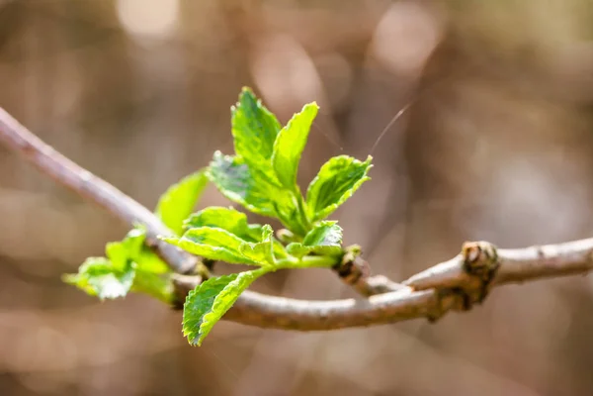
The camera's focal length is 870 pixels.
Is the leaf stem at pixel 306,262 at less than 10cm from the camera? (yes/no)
no
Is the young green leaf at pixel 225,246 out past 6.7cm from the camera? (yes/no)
yes
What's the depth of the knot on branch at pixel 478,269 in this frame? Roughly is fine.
approx. 17cm
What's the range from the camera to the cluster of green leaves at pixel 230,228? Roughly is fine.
approx. 16cm
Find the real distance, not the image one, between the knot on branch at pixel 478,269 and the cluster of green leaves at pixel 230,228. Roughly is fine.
approx. 5cm
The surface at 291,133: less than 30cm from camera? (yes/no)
yes
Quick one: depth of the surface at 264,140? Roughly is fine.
approx. 17cm
